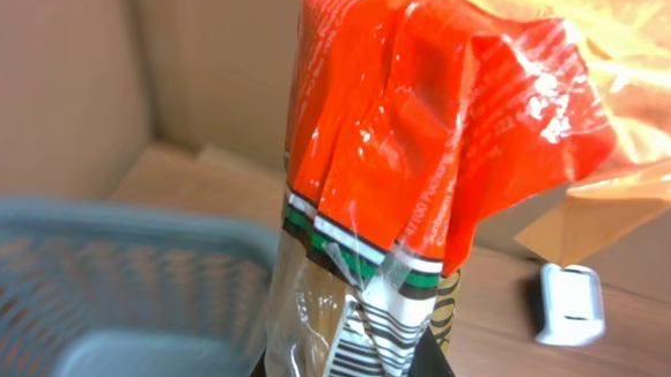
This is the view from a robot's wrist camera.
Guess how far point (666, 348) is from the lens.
0.689 metres
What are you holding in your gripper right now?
A shiny plastic packet
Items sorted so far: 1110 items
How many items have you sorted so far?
I have sorted 1110 items so far.
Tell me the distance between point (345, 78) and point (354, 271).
0.034 metres
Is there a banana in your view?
No, there isn't.
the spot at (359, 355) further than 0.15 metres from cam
No
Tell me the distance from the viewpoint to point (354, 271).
0.065 metres
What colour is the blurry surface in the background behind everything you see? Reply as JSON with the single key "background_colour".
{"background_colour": "tan"}
